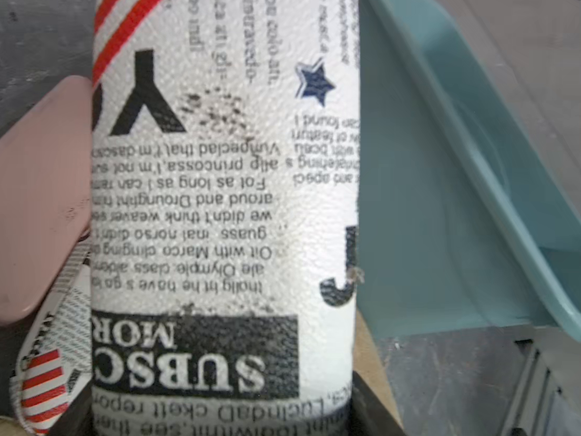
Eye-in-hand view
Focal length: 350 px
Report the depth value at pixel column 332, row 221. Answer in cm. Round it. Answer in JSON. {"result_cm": 7}
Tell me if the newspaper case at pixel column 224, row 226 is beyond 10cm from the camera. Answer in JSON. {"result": false}
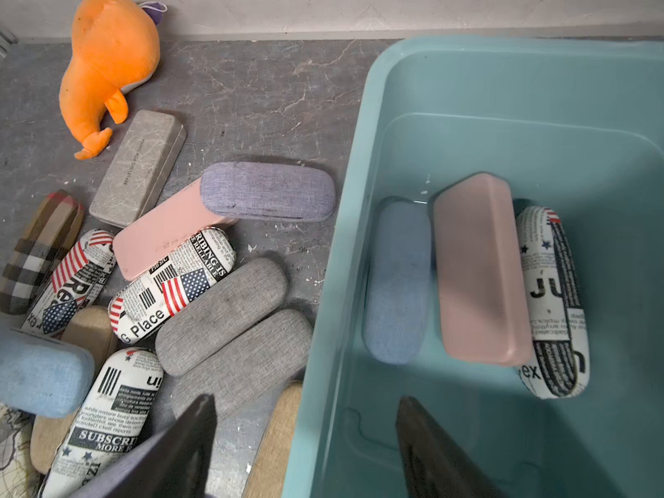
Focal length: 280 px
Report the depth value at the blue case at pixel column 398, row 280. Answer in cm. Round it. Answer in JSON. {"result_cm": 28}
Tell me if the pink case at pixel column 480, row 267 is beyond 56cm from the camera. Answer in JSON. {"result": false}
